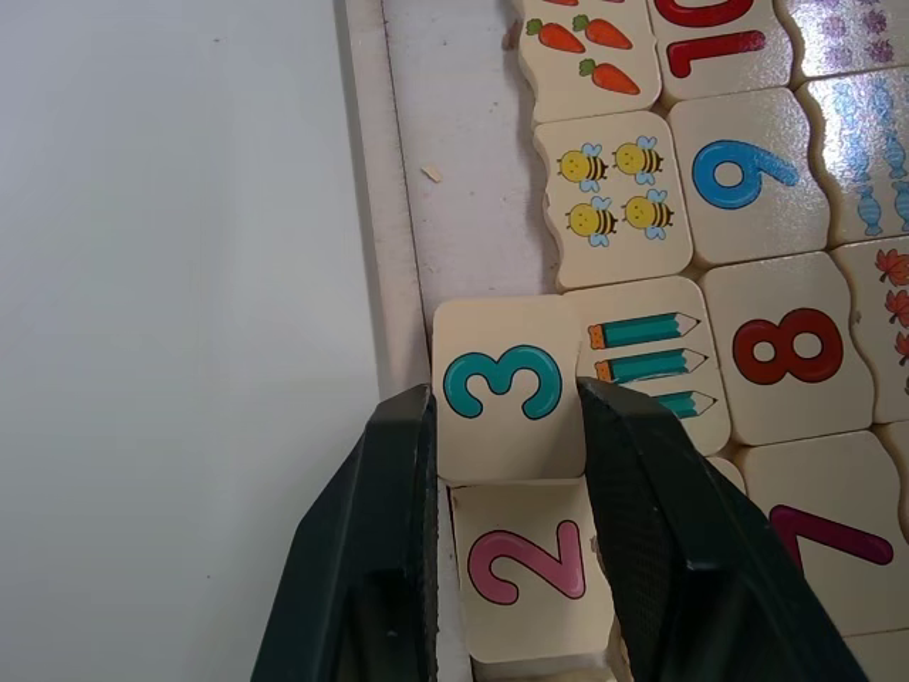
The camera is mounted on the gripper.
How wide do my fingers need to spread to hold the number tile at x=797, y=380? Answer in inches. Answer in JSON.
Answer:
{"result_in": 1.0}
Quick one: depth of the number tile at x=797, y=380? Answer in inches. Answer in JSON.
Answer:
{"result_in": 4.2}
